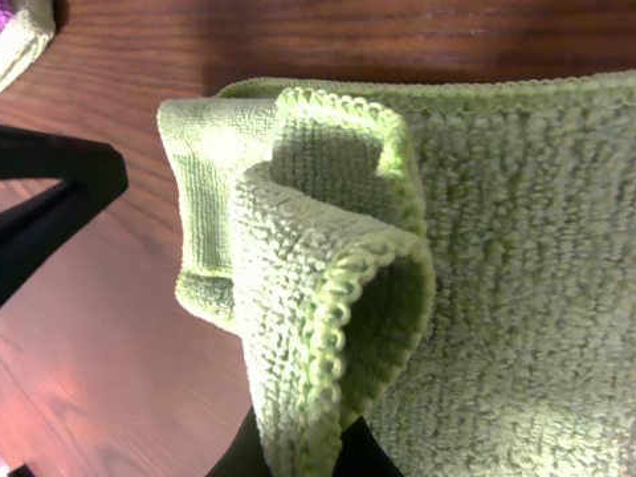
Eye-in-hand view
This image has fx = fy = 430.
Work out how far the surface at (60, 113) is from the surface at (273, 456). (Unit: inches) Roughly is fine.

About 12 inches.

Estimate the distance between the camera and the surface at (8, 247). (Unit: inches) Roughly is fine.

About 5 inches.

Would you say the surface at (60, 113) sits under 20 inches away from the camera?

Yep.

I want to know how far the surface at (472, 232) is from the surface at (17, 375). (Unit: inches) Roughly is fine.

About 22 inches.

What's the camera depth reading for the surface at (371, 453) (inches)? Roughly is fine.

About 3 inches.

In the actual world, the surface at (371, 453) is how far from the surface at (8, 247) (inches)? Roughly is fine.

About 5 inches.

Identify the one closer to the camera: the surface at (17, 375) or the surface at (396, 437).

The surface at (396, 437).

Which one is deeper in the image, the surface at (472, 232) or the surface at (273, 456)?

The surface at (472, 232).

